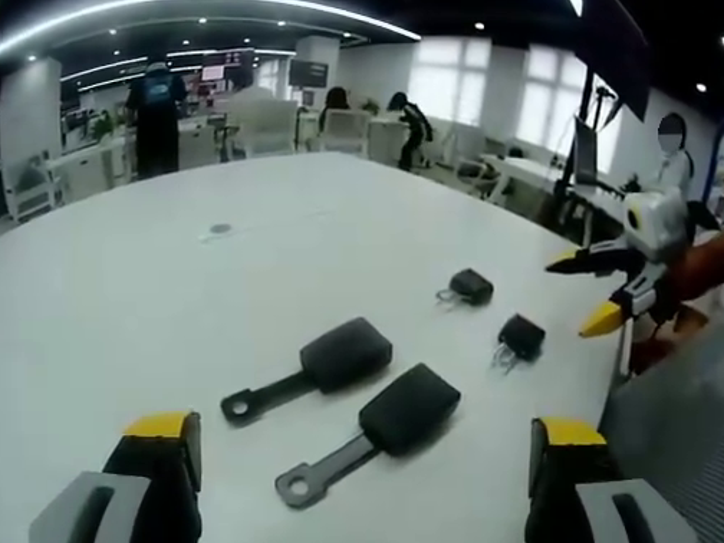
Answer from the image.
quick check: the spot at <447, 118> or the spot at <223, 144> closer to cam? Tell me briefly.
Should be the spot at <223, 144>.

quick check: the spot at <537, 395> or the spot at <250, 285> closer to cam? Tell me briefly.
Should be the spot at <537, 395>.

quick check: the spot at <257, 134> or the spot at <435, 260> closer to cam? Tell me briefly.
Should be the spot at <435, 260>.

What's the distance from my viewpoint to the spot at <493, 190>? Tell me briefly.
Close to 7.6 feet.

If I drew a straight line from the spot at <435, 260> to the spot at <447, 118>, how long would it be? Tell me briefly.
17.1 feet

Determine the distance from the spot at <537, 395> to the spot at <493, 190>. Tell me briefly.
Close to 7.8 feet.

